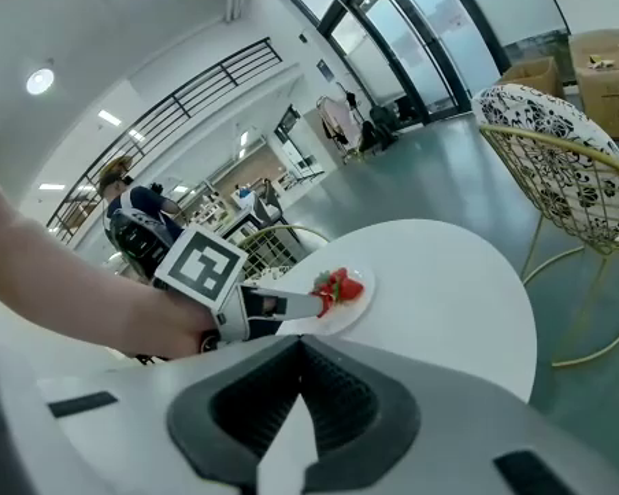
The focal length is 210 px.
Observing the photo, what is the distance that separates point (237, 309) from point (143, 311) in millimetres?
108

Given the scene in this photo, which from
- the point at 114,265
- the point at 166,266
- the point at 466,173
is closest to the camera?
the point at 166,266

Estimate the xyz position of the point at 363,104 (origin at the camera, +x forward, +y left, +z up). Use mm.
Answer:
(3432, -1064, 2743)

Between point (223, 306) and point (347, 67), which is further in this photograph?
point (347, 67)

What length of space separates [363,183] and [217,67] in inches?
168.73

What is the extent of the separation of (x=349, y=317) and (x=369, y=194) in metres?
2.58

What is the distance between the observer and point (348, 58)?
3.08 meters

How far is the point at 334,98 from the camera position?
3567 mm

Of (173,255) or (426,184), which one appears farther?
(426,184)

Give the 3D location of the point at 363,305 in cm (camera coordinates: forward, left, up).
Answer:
(28.3, -7.6, -8.2)

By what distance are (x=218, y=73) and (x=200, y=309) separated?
18.143 ft

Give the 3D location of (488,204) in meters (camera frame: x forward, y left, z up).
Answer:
(1.099, -1.174, 0.264)

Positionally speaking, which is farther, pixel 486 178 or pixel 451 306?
pixel 486 178

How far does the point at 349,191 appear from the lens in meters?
3.16

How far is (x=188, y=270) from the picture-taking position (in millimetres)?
195

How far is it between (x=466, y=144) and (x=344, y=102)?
2.50m

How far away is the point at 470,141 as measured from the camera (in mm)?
1782

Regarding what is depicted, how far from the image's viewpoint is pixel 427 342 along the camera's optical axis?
7.65 inches

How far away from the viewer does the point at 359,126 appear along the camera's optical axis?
3.50 meters

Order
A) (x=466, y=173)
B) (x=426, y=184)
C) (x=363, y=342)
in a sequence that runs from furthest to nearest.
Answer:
(x=426, y=184), (x=466, y=173), (x=363, y=342)

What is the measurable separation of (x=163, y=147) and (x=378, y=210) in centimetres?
414.8

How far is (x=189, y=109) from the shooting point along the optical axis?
3557 millimetres

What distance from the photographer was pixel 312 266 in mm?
477
